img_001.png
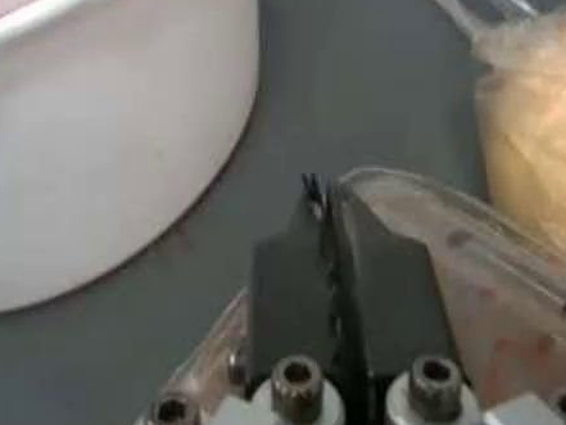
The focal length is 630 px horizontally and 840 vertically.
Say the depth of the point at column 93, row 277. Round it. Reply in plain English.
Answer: From the lens, the point at column 93, row 277 is about 9 in away.
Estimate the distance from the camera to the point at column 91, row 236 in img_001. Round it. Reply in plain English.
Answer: The distance from the camera to the point at column 91, row 236 in img_001 is 9 in.
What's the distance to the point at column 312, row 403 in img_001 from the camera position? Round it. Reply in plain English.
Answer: The point at column 312, row 403 in img_001 appears at a camera distance of 4 in.
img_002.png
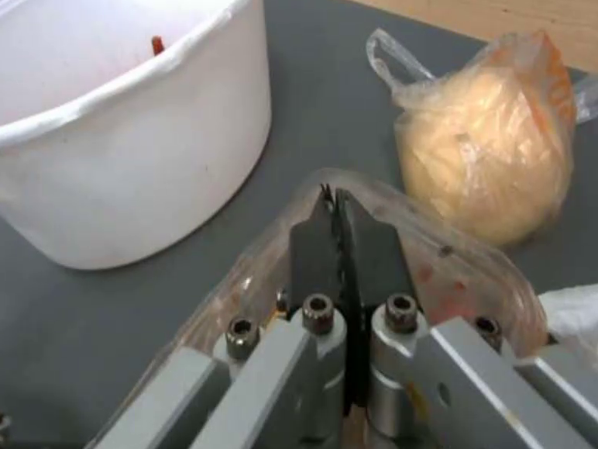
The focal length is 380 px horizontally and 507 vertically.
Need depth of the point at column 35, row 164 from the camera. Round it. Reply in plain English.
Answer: The point at column 35, row 164 sits 7 in from the camera.
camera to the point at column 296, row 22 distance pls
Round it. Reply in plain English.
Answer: From the viewpoint of this photo, the point at column 296, row 22 is 15 in away.
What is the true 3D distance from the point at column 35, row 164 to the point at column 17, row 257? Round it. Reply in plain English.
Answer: The segment joining the point at column 35, row 164 and the point at column 17, row 257 has a length of 5 in.
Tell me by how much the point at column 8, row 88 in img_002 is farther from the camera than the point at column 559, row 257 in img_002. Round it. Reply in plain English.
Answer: The range offset of the point at column 8, row 88 in img_002 beyond the point at column 559, row 257 in img_002 is 5 in.
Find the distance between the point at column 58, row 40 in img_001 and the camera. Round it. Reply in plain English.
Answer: The point at column 58, row 40 in img_001 appears at a camera distance of 7 in.
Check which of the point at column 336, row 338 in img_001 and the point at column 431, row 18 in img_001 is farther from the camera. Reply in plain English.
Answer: As for the point at column 336, row 338 in img_001 and the point at column 431, row 18 in img_001, the farther away is the point at column 431, row 18 in img_001.
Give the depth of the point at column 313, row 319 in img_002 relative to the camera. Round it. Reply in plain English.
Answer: The point at column 313, row 319 in img_002 has a depth from the camera of 4 in.
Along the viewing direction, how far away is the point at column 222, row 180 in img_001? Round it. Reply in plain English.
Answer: Measured from the camera, the point at column 222, row 180 in img_001 is 10 in away.
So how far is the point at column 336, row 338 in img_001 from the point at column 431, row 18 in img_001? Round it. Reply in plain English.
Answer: The estimated distance from the point at column 431, row 18 in img_001 to the point at column 336, row 338 in img_001 is 9 in.
